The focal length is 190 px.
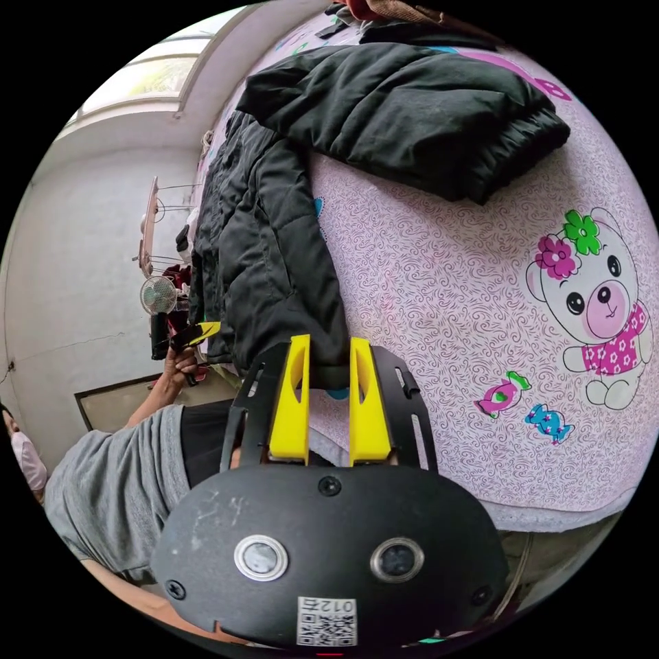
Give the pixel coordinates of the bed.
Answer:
(439, 288)

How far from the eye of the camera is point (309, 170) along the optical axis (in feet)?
0.97

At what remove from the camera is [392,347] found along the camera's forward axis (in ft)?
0.75

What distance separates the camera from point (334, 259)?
282 millimetres
